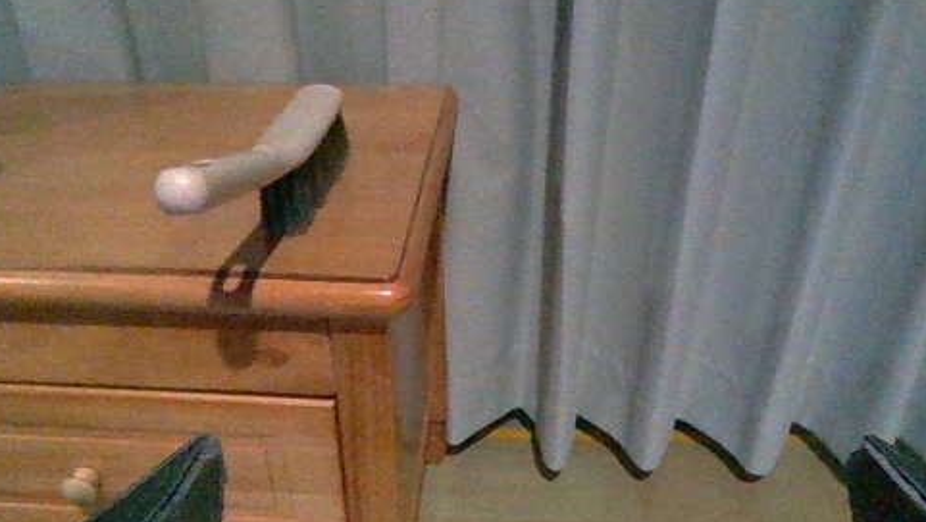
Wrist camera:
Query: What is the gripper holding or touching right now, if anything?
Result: The gripper isn't holding or touching anything.
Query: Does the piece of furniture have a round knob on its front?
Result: Yes, it does.
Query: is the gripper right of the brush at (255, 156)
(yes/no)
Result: yes
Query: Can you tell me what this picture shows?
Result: A brush with a pale handle and dark bristles rests on a wooden cabinet with a drawer, in front of a pale pleated curtain, with dark gripper fingers at the bottom edges.
